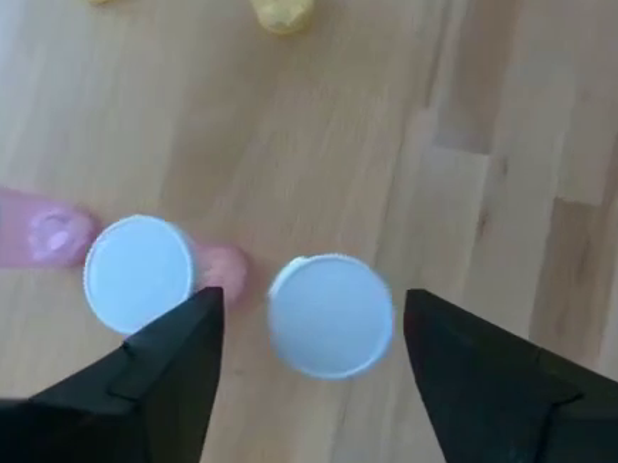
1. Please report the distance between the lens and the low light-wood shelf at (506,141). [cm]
30.8 centimetres.
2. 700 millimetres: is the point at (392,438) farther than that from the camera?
no
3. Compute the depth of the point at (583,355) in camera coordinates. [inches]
Looks like 11.6 inches.
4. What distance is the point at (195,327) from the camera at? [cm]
Roughly 8.1 centimetres from the viewpoint.
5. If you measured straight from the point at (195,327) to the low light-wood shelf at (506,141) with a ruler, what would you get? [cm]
The distance is about 28.2 centimetres.
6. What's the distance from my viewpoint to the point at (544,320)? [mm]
Roughly 298 millimetres from the viewpoint.
